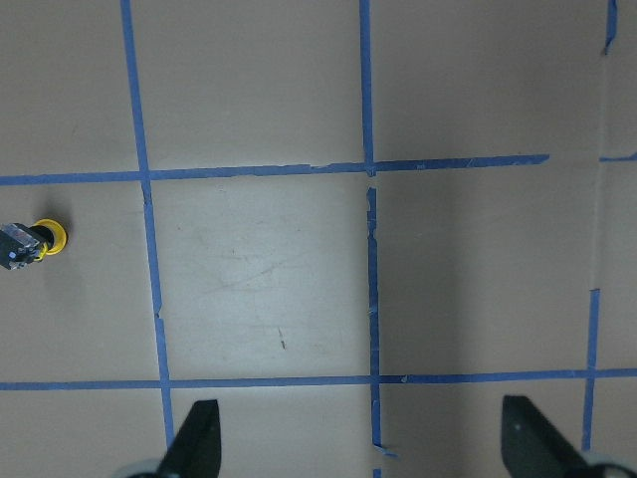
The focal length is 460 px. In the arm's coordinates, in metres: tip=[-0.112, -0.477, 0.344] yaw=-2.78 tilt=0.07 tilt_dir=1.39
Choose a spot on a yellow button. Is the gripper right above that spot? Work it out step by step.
Yellow button: pixel (33, 242)
Going straight down, the gripper lands at: (343, 242)
Offset right in the image ≈ -0.307 m
Offset up in the image ≈ 0.010 m
Image right, in the arm's axes = (cos(yaw), sin(yaw)) = (cos(-2.78), sin(-2.78)) = (-0.935, -0.354)
Image up, in the arm's axes = (-sin(yaw), cos(yaw)) = (0.354, -0.935)
Move = offset right × image right + offset up × image up = -0.307 × (-0.935, -0.354) + 0.010 × (0.354, -0.935) = (0.291, 0.099) m
New position = tip + move = (-0.112, -0.477) + (0.291, 0.099) = (0.179, -0.378) m
Distance to move = √(0.291² + 0.099²) = 0.307 m
Lined up (within 0.02 m)? 0.307 ≥ 0.02, so no
